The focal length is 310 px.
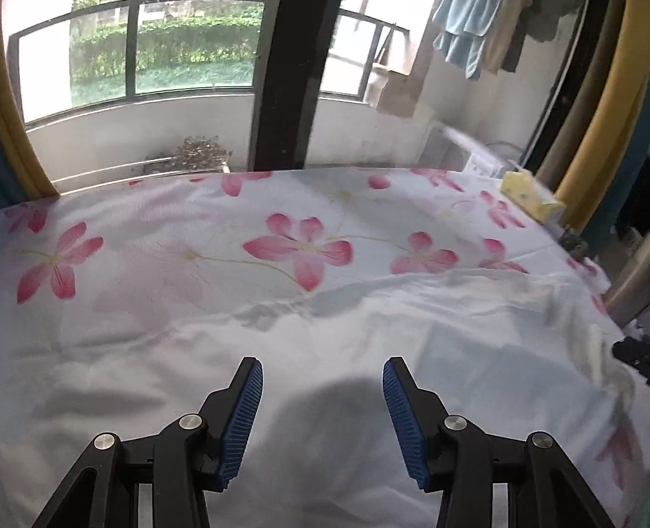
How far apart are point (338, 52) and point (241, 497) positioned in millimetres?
2106

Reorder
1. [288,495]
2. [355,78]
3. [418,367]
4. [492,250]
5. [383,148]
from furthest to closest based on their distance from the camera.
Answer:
[383,148] > [355,78] > [492,250] > [418,367] > [288,495]

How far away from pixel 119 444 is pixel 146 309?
6.35 inches

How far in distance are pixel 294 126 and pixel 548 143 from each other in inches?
28.26

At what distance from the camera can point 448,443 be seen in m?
0.065

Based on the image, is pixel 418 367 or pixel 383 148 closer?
pixel 418 367

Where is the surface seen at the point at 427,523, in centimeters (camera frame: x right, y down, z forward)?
(5.3, 13.1, 10.9)

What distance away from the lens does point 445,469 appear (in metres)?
0.058

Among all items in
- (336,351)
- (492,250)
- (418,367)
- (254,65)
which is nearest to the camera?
(418,367)

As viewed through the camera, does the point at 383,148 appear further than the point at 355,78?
Yes

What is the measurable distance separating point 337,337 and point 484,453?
165 mm

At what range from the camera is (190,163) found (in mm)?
1391

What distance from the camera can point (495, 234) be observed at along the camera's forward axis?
0.390m

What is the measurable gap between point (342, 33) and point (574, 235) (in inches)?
70.97

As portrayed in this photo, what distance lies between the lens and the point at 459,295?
0.282 metres

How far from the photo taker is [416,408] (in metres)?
0.080

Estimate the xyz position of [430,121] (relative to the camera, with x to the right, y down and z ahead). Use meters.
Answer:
(0.779, -1.065, 2.015)

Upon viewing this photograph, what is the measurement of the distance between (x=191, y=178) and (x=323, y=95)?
5.638 ft

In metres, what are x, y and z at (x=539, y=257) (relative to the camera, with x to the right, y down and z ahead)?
(0.318, -0.016, 0.376)

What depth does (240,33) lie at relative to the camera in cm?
129.9

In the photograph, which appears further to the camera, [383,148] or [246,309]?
[383,148]

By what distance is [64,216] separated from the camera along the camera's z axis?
0.801 feet

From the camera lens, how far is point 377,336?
0.210 meters
